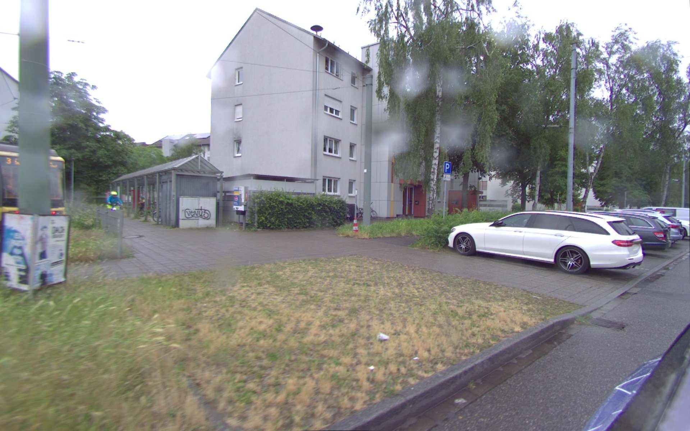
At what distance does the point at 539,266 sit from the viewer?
9.25 m

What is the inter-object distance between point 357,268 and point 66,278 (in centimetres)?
515

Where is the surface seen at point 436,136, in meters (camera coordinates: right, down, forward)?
(4.68, -3.51, 17.46)

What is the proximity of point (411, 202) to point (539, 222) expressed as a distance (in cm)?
2078

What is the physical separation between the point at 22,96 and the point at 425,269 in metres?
7.31

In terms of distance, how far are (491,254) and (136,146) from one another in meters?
80.1

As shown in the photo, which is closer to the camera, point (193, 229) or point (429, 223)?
point (429, 223)

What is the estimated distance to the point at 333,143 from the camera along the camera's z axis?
81.9 feet

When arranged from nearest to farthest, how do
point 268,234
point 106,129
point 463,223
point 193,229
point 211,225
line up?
point 463,223 < point 268,234 < point 193,229 < point 211,225 < point 106,129

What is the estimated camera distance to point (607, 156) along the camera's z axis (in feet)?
117

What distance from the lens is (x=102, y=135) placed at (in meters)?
34.5

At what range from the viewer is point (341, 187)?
83.9ft

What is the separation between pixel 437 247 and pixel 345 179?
1498 cm

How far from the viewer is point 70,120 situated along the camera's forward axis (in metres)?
32.0

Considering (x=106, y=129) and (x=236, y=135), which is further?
(x=106, y=129)

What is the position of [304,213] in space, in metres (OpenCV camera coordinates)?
(-1.70, 0.10, 16.76)

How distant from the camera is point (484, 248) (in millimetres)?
10550

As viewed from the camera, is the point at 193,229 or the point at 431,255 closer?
the point at 431,255

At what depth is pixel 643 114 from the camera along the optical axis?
1206 inches

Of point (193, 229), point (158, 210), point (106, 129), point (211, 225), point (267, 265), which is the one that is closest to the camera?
point (267, 265)

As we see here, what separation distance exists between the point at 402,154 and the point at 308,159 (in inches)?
288

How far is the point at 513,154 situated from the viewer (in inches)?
1152

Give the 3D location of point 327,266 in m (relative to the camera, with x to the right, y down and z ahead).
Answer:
(-0.29, 1.19, 8.04)
